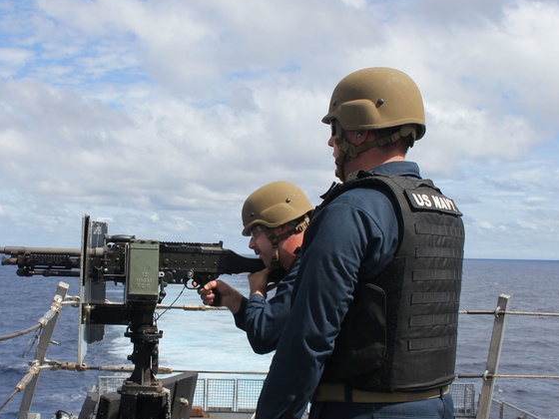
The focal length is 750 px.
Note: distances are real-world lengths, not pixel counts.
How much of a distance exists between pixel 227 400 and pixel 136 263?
585 inches

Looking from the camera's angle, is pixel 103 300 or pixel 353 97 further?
pixel 103 300

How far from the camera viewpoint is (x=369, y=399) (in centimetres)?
211

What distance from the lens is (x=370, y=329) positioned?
6.93ft

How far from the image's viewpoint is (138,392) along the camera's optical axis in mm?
3084

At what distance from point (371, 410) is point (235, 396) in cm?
1473

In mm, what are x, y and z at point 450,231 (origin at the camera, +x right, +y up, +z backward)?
(514, -69, -2308)

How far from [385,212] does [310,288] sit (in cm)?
31

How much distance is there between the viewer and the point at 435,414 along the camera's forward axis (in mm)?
2191

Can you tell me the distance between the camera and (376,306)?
6.95 ft

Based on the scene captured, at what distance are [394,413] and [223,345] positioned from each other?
21.7 meters

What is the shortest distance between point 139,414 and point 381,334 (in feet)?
4.62

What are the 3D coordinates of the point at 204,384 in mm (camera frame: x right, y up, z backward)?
(-1689, -3924, -16661)

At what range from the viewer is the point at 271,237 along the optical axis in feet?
11.1

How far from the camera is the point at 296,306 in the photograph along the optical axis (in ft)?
6.66

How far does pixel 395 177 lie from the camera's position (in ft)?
7.38

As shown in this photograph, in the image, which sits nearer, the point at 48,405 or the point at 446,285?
the point at 446,285

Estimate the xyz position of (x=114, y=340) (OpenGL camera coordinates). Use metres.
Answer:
(-5.92, -4.71, -26.49)

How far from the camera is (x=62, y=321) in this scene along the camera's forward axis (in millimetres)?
43076

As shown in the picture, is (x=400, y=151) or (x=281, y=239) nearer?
(x=400, y=151)

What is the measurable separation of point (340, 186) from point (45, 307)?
5318 cm

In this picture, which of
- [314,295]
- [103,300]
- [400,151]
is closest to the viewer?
[314,295]

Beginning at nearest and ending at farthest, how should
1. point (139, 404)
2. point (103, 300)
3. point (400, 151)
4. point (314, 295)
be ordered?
point (314, 295) → point (400, 151) → point (139, 404) → point (103, 300)
